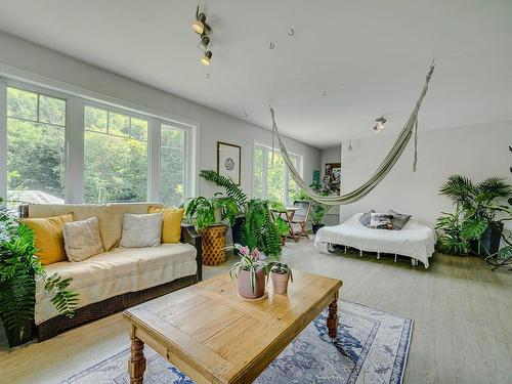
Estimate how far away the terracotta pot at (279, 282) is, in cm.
154.2
